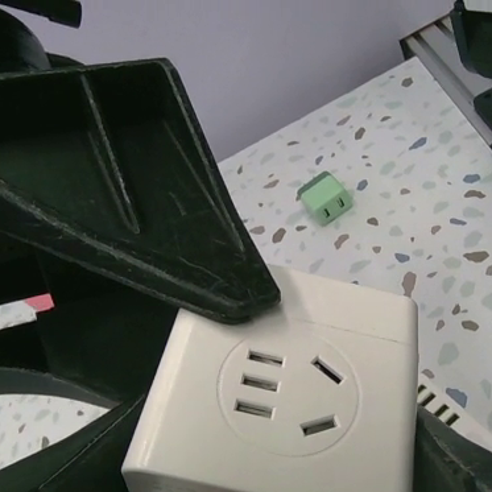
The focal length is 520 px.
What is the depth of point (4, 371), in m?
0.17
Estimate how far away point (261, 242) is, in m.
0.56
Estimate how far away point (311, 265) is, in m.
0.51
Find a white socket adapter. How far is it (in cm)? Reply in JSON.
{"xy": [275, 435], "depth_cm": 10.5}
